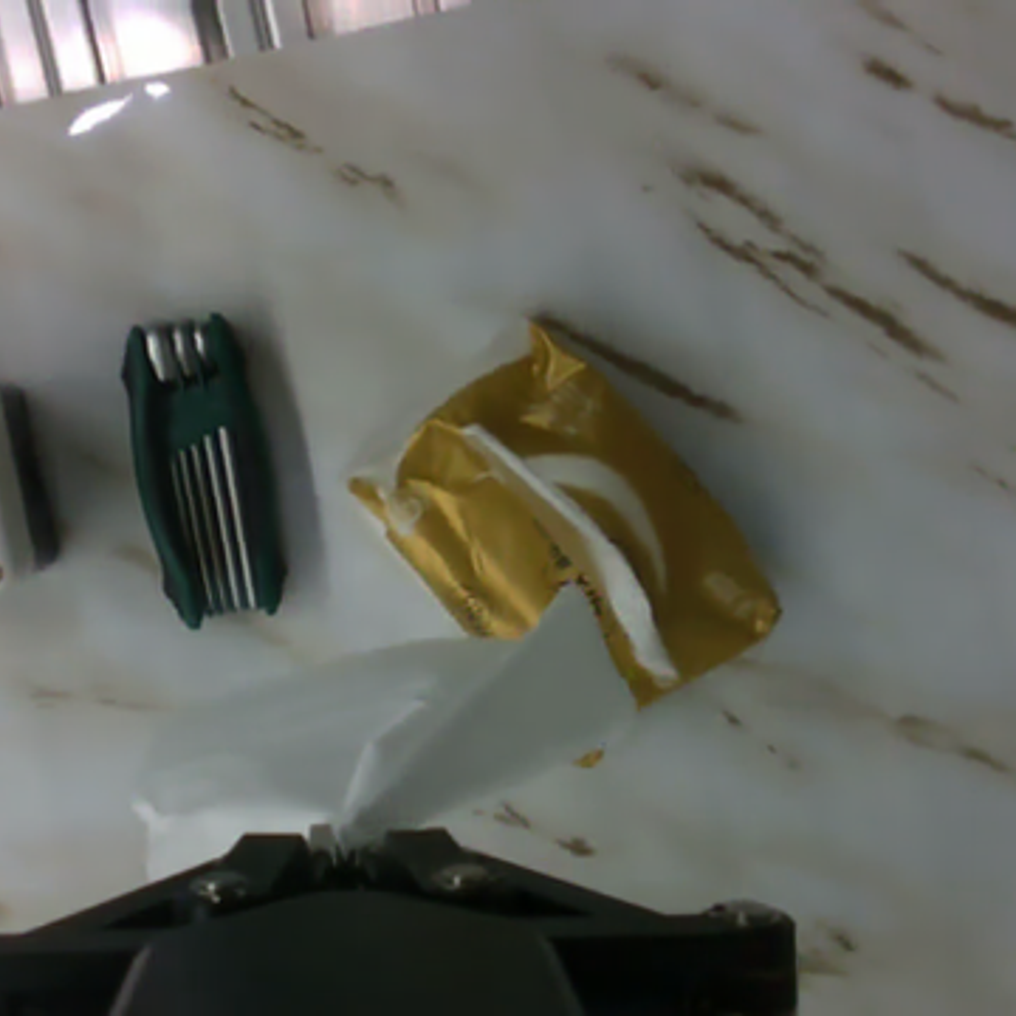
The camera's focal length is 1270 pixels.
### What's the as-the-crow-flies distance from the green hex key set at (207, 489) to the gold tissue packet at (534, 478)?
Around 11.9cm, point to point.

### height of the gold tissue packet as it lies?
It stands 6.5cm high.

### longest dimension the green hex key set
I make the green hex key set about 10.5cm.

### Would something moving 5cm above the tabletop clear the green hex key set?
Yes.

